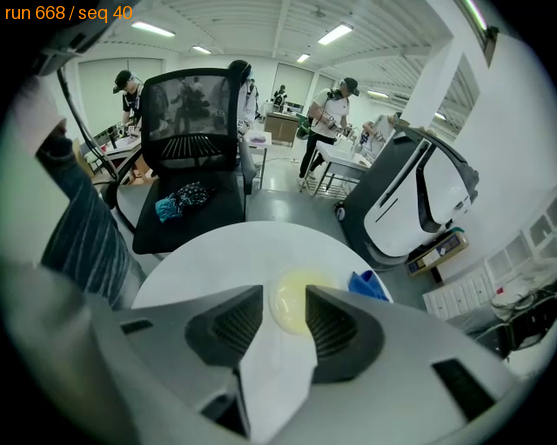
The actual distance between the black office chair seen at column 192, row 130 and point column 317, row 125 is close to 145 cm.
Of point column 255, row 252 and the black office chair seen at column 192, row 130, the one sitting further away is the black office chair seen at column 192, row 130.
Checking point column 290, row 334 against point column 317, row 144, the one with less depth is point column 290, row 334.
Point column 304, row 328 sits 16 cm from the camera.
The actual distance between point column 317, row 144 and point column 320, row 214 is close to 80 cm.
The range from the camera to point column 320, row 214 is 135 cm.
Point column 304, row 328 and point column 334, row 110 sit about 184 cm from each other.
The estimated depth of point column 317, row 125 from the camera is 138 cm.
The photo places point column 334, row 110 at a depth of 119 cm.
